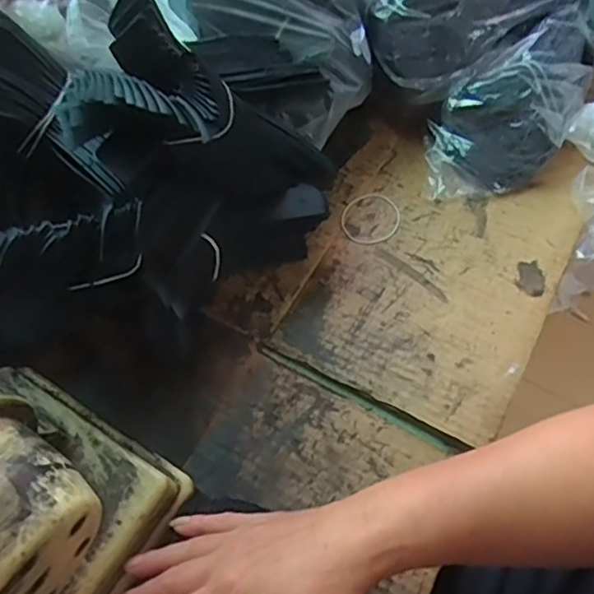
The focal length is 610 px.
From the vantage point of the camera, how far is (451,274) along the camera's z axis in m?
0.54

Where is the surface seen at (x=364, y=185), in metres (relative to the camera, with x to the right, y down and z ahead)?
(0.067, -0.110, 0.598)

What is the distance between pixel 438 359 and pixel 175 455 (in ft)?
0.73

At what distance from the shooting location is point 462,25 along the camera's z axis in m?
0.54

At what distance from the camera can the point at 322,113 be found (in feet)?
1.77

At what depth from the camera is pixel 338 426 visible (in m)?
0.48

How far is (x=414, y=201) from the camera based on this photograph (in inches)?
23.03

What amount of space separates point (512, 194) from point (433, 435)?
25.2 cm

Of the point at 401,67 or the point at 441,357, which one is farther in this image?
the point at 401,67

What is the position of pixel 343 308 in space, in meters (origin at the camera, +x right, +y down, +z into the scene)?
(0.040, 0.010, 0.526)

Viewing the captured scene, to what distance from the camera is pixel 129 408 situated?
48.4cm

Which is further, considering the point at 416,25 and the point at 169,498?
the point at 416,25

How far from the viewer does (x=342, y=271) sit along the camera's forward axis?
1.796ft

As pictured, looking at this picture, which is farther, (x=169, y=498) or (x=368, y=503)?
(x=169, y=498)

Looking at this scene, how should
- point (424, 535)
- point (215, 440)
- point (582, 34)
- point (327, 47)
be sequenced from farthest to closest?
point (582, 34) → point (327, 47) → point (215, 440) → point (424, 535)

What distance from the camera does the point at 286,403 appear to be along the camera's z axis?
19.15 inches

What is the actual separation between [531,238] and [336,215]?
18.1 centimetres

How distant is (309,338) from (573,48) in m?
0.38

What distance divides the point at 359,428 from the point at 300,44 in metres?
0.33

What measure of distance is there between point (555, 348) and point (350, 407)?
97.0 cm

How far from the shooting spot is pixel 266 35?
20.36 inches

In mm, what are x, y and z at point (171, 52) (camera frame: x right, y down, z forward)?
(-88, -171, 426)

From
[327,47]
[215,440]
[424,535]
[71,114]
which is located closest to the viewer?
[424,535]
